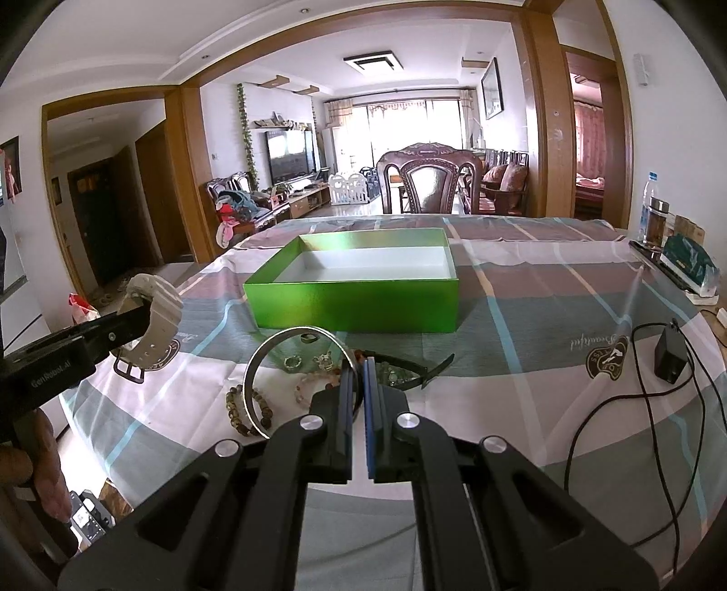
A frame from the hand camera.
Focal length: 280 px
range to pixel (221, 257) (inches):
28.0
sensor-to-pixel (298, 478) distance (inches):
2.3
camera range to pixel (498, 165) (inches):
124.8
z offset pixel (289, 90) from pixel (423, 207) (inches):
117.2
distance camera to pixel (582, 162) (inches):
131.2
